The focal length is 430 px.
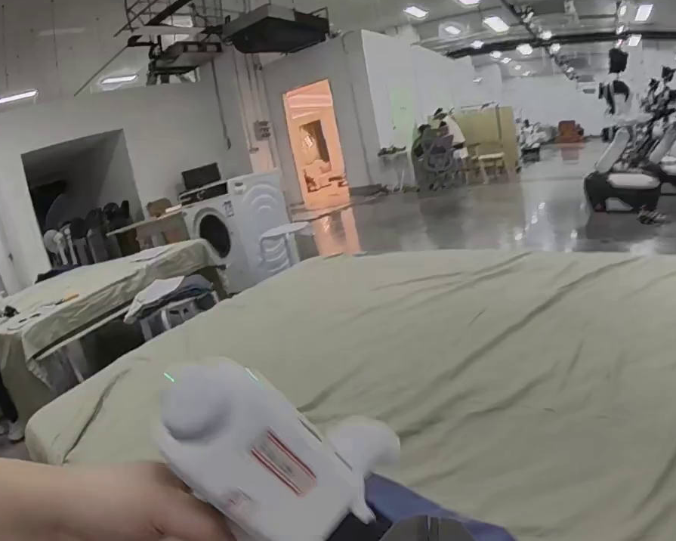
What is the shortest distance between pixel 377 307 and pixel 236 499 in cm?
79.1

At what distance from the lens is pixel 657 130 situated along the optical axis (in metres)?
3.99

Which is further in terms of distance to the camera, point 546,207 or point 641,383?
point 546,207

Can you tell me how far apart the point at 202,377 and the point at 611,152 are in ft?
14.01

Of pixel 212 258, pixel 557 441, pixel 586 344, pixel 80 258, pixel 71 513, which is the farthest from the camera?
pixel 80 258

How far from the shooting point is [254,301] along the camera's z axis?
1.29m

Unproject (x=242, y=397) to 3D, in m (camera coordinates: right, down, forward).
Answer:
(-0.051, 0.063, 0.214)

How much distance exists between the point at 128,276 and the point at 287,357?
4.698 feet

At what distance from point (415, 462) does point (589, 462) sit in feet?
0.65

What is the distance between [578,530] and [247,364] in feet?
2.20

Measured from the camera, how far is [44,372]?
1.56m

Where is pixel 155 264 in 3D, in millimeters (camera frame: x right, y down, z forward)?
(-922, -56, 2086)

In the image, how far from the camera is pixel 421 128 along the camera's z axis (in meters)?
6.84

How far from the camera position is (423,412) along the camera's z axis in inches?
21.31

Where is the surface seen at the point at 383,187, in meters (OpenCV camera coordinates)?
(0.793, -1.524, 7.814)

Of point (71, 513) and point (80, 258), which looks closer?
point (71, 513)

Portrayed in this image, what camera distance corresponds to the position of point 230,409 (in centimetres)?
21.0

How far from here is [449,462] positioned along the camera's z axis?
1.433 ft

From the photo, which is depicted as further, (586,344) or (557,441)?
(586,344)

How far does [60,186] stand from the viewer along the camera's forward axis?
740.1 cm

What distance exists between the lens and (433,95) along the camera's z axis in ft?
26.64

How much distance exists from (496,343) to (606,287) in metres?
0.35

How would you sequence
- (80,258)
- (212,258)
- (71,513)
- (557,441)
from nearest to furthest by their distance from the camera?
(71,513) → (557,441) → (212,258) → (80,258)
